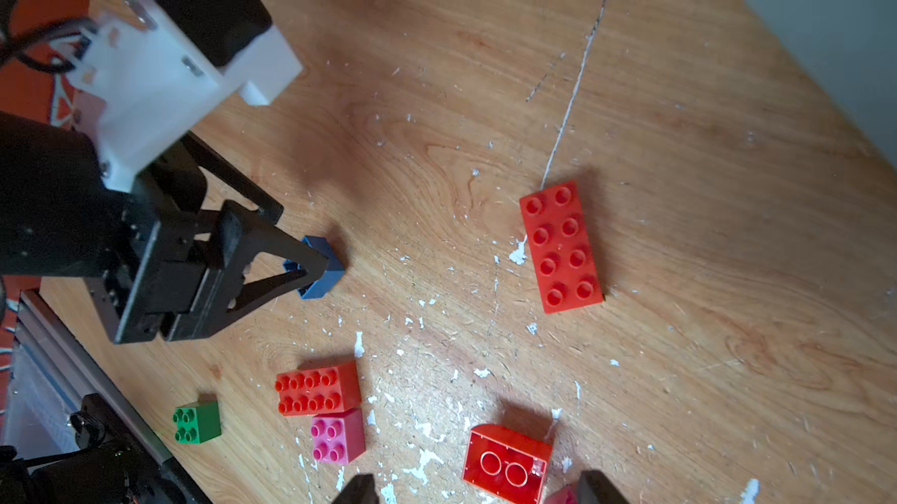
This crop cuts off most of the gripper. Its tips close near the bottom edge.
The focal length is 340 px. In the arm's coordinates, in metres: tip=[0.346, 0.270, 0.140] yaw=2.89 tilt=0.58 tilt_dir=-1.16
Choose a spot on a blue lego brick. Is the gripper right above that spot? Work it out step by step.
Blue lego brick: pixel (336, 271)
Spot straight below the gripper: (554, 381)
Error right in the image ≈ -0.162 m
Error up in the image ≈ 0.064 m
Image right, in the arm's axes = (cos(yaw), sin(yaw)) = (cos(2.89), sin(2.89)) = (-0.969, 0.249)
Image up, in the arm's axes = (-sin(yaw), cos(yaw)) = (-0.249, -0.969)
Move = error right × image right + error up × image up = -0.162 × (-0.969, 0.249) + 0.064 × (-0.249, -0.969) = (0.141, -0.102) m
New position = tip + move = (0.346, 0.270) + (0.141, -0.102) = (0.487, 0.168) m
Distance to move = √(0.141² + (-0.102)²) = 0.174 m
Lined up (within 0.02 m)? 0.174 ≥ 0.02, so no
